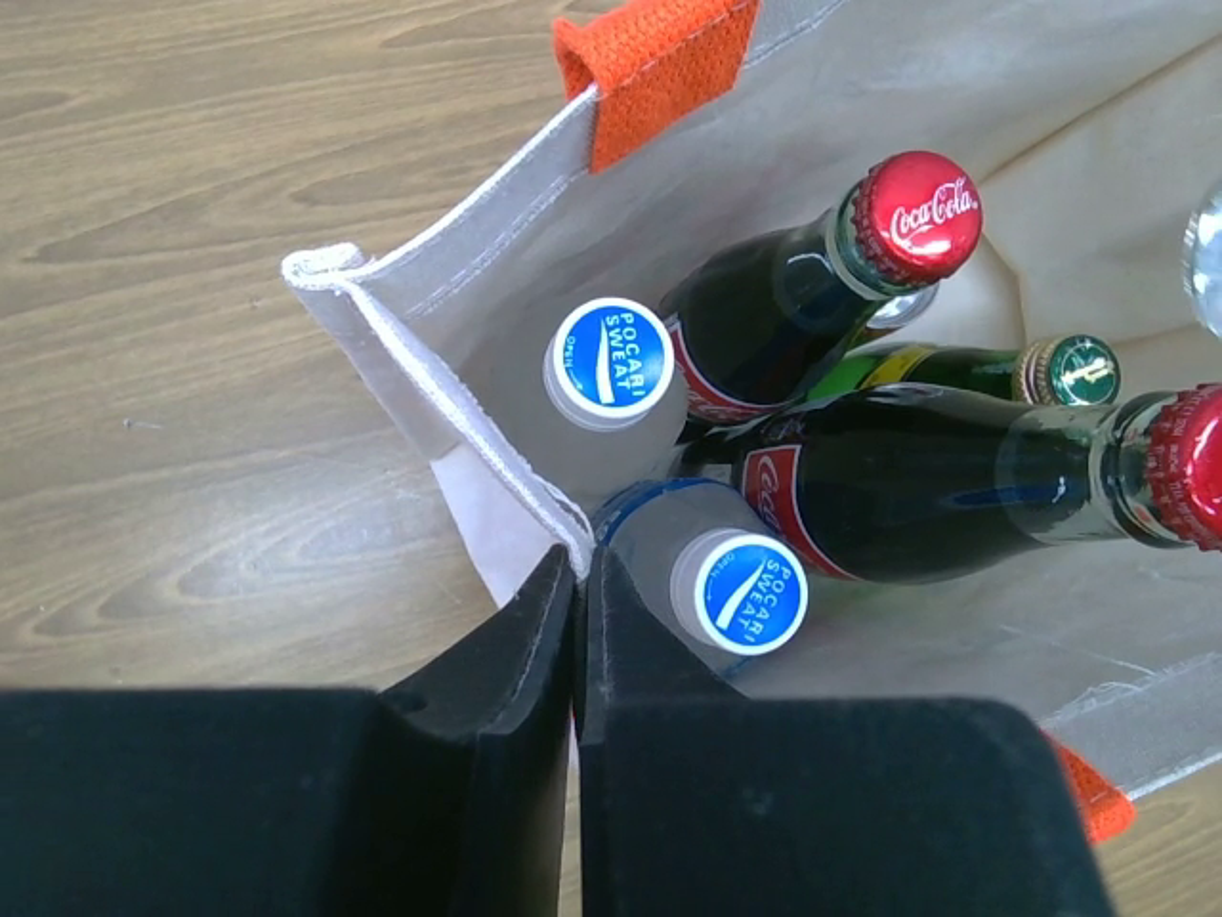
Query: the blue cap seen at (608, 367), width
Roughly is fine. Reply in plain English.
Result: To grasp the blue cap seen at (608, 367), the gripper must open about 32 millimetres.
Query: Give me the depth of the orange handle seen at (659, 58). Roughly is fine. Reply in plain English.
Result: In this image, the depth of the orange handle seen at (659, 58) is roughly 133 millimetres.
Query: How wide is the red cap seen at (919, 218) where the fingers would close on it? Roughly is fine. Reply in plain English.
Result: The true width of the red cap seen at (919, 218) is 26 millimetres.
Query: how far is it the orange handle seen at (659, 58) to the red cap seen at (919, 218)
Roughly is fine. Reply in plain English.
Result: The direct distance between the orange handle seen at (659, 58) and the red cap seen at (919, 218) works out to 62 millimetres.
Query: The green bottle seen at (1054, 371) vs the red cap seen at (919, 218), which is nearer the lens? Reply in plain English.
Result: From the camera's viewpoint, the closer of the green bottle seen at (1054, 371) and the red cap seen at (919, 218) is the red cap.
